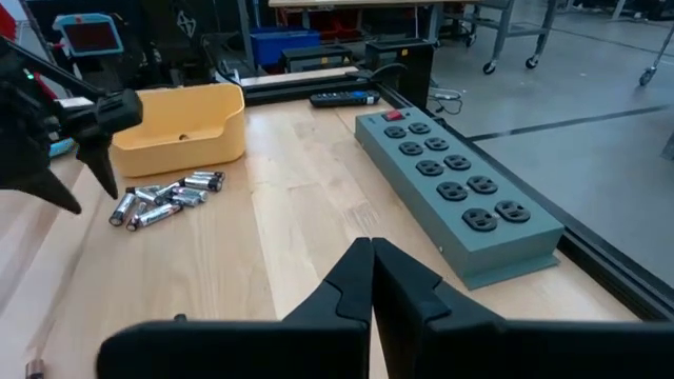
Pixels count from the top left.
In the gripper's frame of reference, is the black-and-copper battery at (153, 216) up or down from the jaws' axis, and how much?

Move 11.3 cm down.

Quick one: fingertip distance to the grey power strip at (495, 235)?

25.1 cm, roughly.

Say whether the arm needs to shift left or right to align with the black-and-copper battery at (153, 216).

My answer: left.

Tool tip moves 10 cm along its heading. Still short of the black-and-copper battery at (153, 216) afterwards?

Yes

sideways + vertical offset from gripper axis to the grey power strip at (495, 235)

Move the gripper 13.6 cm right and 9.5 cm down.

